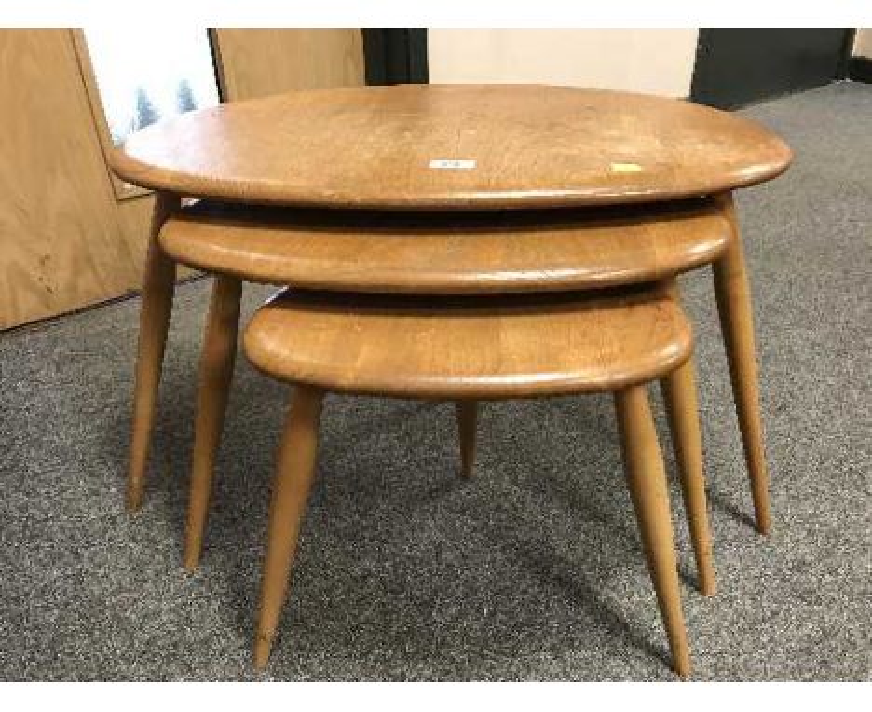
the smallest table seen at <472, 375> depth (from camera) (mm) ... 856
the smallest table seen at <472, 375> span across (mm) ... 364
distance camera to the tapered wooden leg seen at <744, 360> (mm) ... 1111
